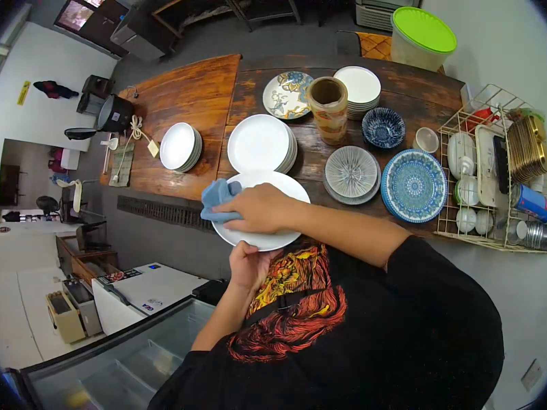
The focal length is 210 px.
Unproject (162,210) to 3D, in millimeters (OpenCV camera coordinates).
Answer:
(-1107, 60, 1892)

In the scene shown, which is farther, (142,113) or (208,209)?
(142,113)

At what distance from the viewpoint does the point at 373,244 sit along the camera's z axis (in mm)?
328

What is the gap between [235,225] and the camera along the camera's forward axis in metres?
0.389

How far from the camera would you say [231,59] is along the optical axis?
2.865ft

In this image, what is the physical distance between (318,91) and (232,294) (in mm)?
488

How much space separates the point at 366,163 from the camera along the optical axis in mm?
657

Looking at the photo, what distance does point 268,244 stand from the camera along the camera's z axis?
39.6 centimetres

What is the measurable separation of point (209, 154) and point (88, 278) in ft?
6.706

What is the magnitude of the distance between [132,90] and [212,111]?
35.19 inches

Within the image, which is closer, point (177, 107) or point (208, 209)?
point (208, 209)

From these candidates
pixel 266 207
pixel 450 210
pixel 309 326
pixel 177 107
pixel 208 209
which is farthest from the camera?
pixel 177 107

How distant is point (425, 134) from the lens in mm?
542

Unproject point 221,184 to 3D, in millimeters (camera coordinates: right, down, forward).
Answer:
(-112, -43, 444)

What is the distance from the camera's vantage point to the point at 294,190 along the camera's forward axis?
47.4 cm

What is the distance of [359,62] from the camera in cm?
75.0

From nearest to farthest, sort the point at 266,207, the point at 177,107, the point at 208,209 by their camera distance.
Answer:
1. the point at 266,207
2. the point at 208,209
3. the point at 177,107

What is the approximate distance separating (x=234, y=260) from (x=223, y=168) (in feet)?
1.923

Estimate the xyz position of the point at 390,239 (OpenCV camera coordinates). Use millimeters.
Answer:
(203, 60, 322)

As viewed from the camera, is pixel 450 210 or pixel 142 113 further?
pixel 142 113

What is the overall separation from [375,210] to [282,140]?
407mm

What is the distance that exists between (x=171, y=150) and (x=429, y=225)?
1.087 metres

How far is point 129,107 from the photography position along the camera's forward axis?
105.9cm
